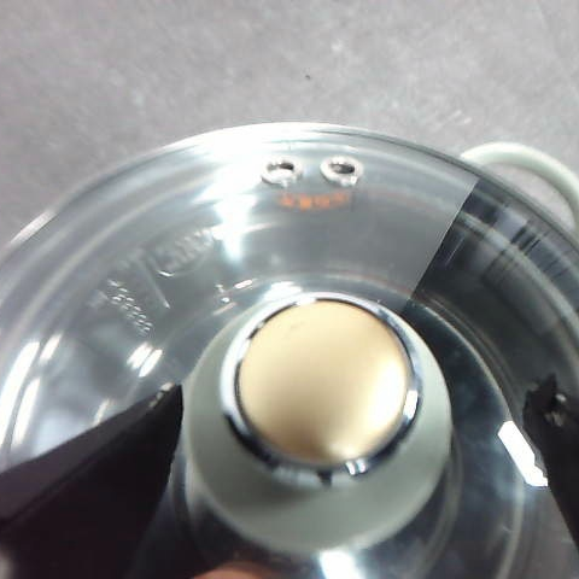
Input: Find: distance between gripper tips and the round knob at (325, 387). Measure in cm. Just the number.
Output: 1.4
